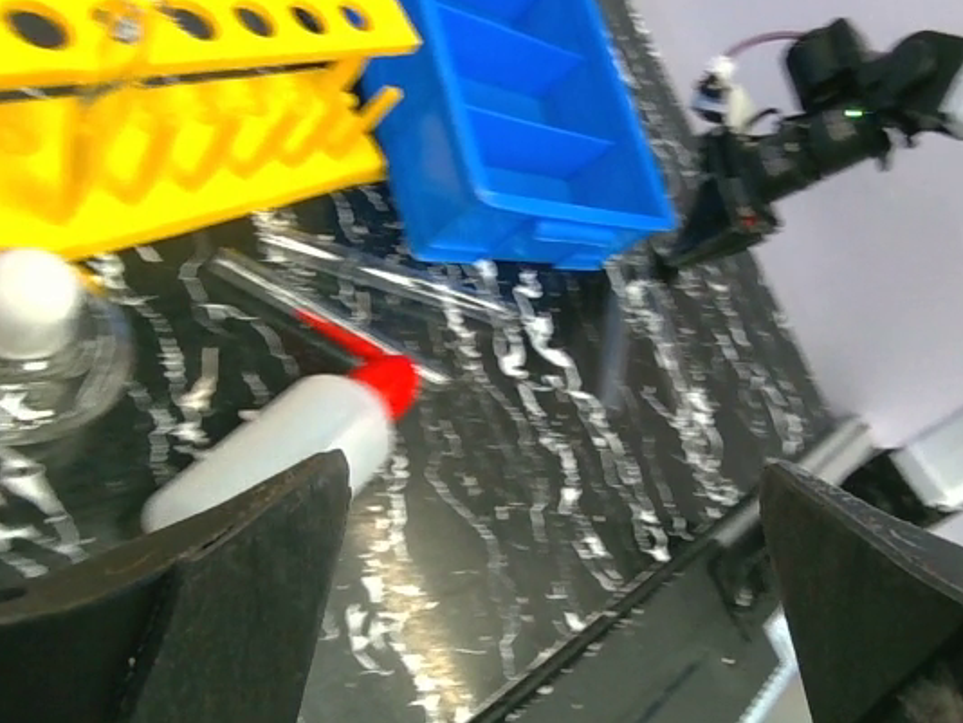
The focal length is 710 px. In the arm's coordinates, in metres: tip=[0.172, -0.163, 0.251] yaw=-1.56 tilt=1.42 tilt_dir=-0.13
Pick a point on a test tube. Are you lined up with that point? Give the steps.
Test tube: pixel (343, 262)
Spot straight below the gripper: (186, 612)
Error right in the image ≈ 0.037 m
Error up in the image ≈ 0.211 m
Image right, in the arm's axes = (cos(yaw), sin(yaw)) = (cos(-1.56), sin(-1.56)) = (0.011, -1.000)
Image up, in the arm's axes = (-sin(yaw), cos(yaw)) = (1.000, 0.011)
Move = error right × image right + error up × image up = 0.037 × (0.011, -1.000) + 0.211 × (1.000, 0.011) = (0.211, -0.035) m
Goal = tip + move = (0.172, -0.163) + (0.211, -0.035) = (0.383, -0.198) m
Distance to move = √(0.211² + (-0.035)²) = 0.214 m
Lined up (within 0.02 m)? 0.214 ≥ 0.02, so no
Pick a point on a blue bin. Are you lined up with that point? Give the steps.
Blue bin: pixel (513, 139)
Spot straight below the gripper: (186, 612)
Error right in the image ≈ 0.127 m
Error up in the image ≈ 0.347 m
Image right, in the arm's axes = (cos(yaw), sin(yaw)) = (cos(-1.56), sin(-1.56)) = (0.011, -1.000)
Image up, in the arm's axes = (-sin(yaw), cos(yaw)) = (1.000, 0.011)
Move = error right × image right + error up × image up = 0.127 × (0.011, -1.000) + 0.347 × (1.000, 0.011) = (0.348, -0.123) m
Goal = tip + move = (0.172, -0.163) + (0.348, -0.123) = (0.520, -0.286) m
Distance to move = √(0.348² + (-0.123)²) = 0.369 m
Lined up (within 0.02 m)? 0.369 ≥ 0.02, so no
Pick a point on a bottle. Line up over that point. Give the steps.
Bottle: pixel (329, 413)
Spot straight below the gripper: (186, 612)
Error right in the image ≈ 0.028 m
Error up in the image ≈ 0.089 m
Image right, in the arm's axes = (cos(yaw), sin(yaw)) = (cos(-1.56), sin(-1.56)) = (0.011, -1.000)
Image up, in the arm's axes = (-sin(yaw), cos(yaw)) = (1.000, 0.011)
Move = error right × image right + error up × image up = 0.028 × (0.011, -1.000) + 0.089 × (1.000, 0.011) = (0.089, -0.027) m
Goal = tip + move = (0.172, -0.163) + (0.089, -0.027) = (0.261, -0.190) m
Distance to move = √(0.089² + (-0.027)²) = 0.093 m
Lined up before moving (within 0.02 m)? 0.093 ≥ 0.02, so no
